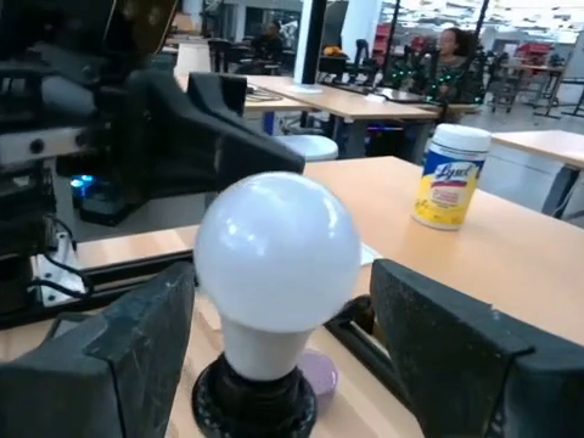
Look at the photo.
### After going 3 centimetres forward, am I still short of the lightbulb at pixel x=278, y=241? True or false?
False

